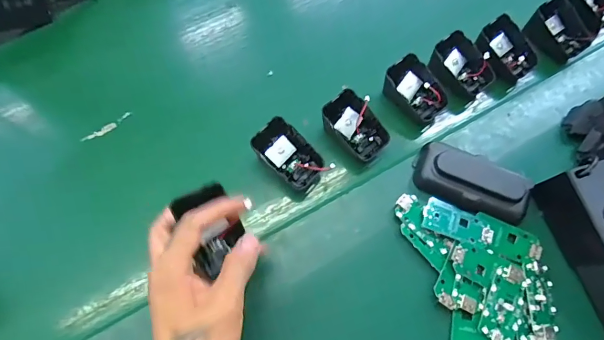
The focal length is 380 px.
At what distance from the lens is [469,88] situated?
0.42 meters

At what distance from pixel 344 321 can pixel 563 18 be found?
1.387 ft

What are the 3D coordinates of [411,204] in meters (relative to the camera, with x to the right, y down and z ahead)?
(0.104, 0.033, 0.361)

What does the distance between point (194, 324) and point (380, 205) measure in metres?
0.20

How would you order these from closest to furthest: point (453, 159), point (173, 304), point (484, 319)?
point (173, 304) < point (484, 319) < point (453, 159)

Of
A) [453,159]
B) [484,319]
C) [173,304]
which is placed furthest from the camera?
[453,159]

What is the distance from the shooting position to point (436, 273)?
343 mm

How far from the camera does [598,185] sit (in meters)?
0.32

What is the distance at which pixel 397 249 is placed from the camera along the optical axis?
1.161 feet

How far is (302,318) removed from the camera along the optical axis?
34.0 centimetres

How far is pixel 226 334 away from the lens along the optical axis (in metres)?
0.24

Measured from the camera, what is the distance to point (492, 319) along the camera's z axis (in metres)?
0.32

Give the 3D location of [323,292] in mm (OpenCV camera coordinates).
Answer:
(20, 112, 349)

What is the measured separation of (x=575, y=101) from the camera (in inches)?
16.33

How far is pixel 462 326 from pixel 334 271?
11.8 cm

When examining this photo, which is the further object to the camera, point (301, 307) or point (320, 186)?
point (320, 186)

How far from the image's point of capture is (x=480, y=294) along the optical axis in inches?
13.05

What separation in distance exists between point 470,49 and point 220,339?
38.1 centimetres

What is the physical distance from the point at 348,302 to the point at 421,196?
0.12 m

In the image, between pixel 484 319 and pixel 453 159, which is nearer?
pixel 484 319

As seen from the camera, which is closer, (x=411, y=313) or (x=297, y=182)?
(x=411, y=313)

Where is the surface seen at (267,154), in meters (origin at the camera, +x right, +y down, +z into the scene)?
(-0.034, -0.015, 0.380)

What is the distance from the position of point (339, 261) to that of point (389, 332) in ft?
0.24
